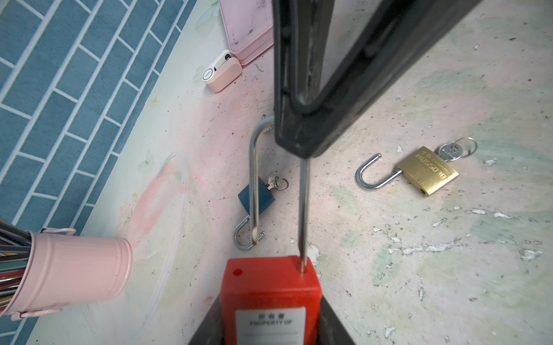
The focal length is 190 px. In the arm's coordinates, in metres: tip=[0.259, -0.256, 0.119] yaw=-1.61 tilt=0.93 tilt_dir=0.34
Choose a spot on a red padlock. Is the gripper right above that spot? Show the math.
Red padlock: pixel (269, 286)
Where the gripper would land: (267, 300)
Offset right in the image ≈ 0.012 m
Offset up in the image ≈ 0.007 m
Image right, in the arm's axes = (cos(yaw), sin(yaw)) = (cos(-1.61), sin(-1.61)) = (-0.039, -0.999)
Image up, in the arm's axes = (-sin(yaw), cos(yaw)) = (0.999, -0.039)
Move = offset right * image right + offset up * image up = 0.012 * (-0.039, -0.999) + 0.007 * (0.999, -0.039) = (0.007, -0.012) m
Target = tip + move = (0.259, -0.256) + (0.007, -0.012) = (0.266, -0.268) m
Length of the move = sqrt(0.007^2 + (-0.012)^2) = 0.014 m
Lined up (within 0.02 m)? 0.014 < 0.02, so yes
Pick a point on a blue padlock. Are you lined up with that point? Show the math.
Blue padlock: pixel (265, 198)
Where the gripper would land: (267, 300)
Offset right in the image ≈ -0.050 m
Offset up in the image ≈ 0.086 m
Image right, in the arm's axes = (cos(yaw), sin(yaw)) = (cos(-1.61), sin(-1.61)) = (-0.039, -0.999)
Image up, in the arm's axes = (-sin(yaw), cos(yaw)) = (0.999, -0.039)
Move = offset right * image right + offset up * image up = -0.050 * (-0.039, -0.999) + 0.086 * (0.999, -0.039) = (0.088, 0.047) m
Target = tip + move = (0.259, -0.256) + (0.088, 0.047) = (0.347, -0.209) m
Length of the move = sqrt(0.088^2 + 0.047^2) = 0.100 m
Lined up (within 0.02 m)? 0.100 >= 0.02, so no
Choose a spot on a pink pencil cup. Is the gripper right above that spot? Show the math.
Pink pencil cup: pixel (75, 268)
Where the gripper would land: (267, 300)
Offset right in the image ≈ -0.306 m
Offset up in the image ≈ 0.017 m
Image right, in the arm's axes = (cos(yaw), sin(yaw)) = (cos(-1.61), sin(-1.61)) = (-0.039, -0.999)
Image up, in the arm's axes = (-sin(yaw), cos(yaw)) = (0.999, -0.039)
Move = offset right * image right + offset up * image up = -0.306 * (-0.039, -0.999) + 0.017 * (0.999, -0.039) = (0.029, 0.305) m
Target = tip + move = (0.259, -0.256) + (0.029, 0.305) = (0.288, 0.049) m
Length of the move = sqrt(0.029^2 + 0.305^2) = 0.306 m
Lined up (within 0.02 m)? 0.306 >= 0.02, so no
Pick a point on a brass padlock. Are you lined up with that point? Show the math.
Brass padlock: pixel (427, 172)
Where the gripper would land: (267, 300)
Offset right in the image ≈ 0.105 m
Offset up in the image ≈ 0.084 m
Image right, in the arm's axes = (cos(yaw), sin(yaw)) = (cos(-1.61), sin(-1.61)) = (-0.039, -0.999)
Image up, in the arm's axes = (-sin(yaw), cos(yaw)) = (0.999, -0.039)
Move = offset right * image right + offset up * image up = 0.105 * (-0.039, -0.999) + 0.084 * (0.999, -0.039) = (0.080, -0.108) m
Target = tip + move = (0.259, -0.256) + (0.080, -0.108) = (0.339, -0.364) m
Length of the move = sqrt(0.080^2 + (-0.108)^2) = 0.134 m
Lined up (within 0.02 m)? 0.134 >= 0.02, so no
